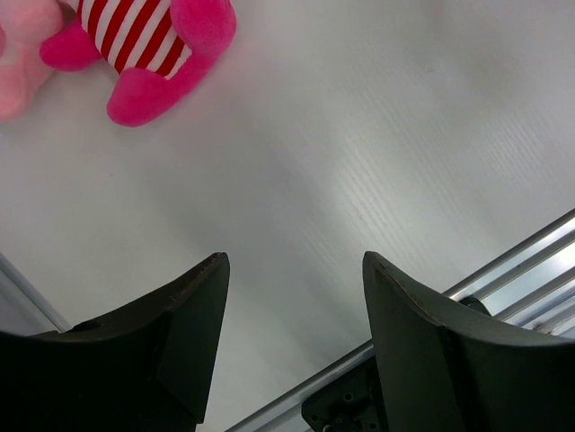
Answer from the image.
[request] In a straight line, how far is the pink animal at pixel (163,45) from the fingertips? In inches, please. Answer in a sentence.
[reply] The pink animal at pixel (163,45) lies roughly 6.9 in from the fingertips.
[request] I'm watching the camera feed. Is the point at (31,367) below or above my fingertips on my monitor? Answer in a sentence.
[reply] The point at (31,367) appears below the fingertips in the photo.
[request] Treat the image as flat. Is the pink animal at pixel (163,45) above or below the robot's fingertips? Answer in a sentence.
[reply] In the image, the pink animal at pixel (163,45) is above the robot's fingertips.
